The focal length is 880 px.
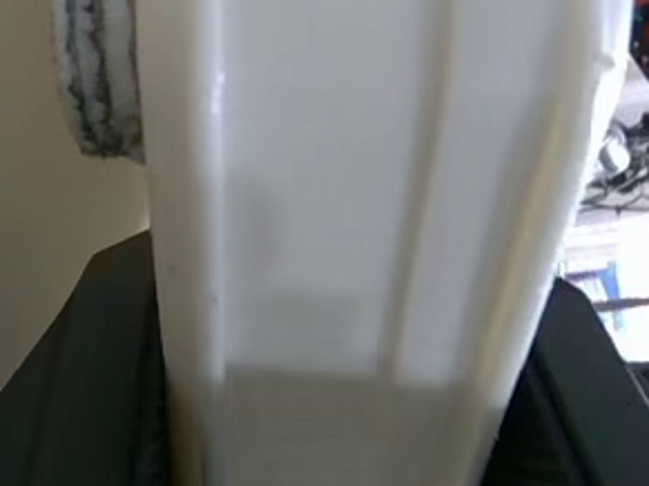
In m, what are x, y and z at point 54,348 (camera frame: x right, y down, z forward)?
(-0.021, 0.008, 0.069)

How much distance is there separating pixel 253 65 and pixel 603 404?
3.5 cm

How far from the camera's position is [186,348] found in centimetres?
6.3

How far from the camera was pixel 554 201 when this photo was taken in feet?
0.198

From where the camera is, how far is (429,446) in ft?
0.229

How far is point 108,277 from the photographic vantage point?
0.076 metres

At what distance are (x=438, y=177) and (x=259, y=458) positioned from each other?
2.7cm

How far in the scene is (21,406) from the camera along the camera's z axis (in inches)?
2.51

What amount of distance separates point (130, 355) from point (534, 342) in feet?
0.104

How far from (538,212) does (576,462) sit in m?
0.018

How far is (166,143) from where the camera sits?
5.8 centimetres

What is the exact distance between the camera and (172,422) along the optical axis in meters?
0.069

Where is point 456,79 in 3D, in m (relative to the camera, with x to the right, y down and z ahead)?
(0.008, -0.011, 0.058)

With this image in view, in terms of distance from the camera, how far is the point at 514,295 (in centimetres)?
6.2

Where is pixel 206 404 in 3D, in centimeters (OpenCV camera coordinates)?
(-0.9, 1.2, 6.6)

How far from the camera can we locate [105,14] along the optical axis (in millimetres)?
62
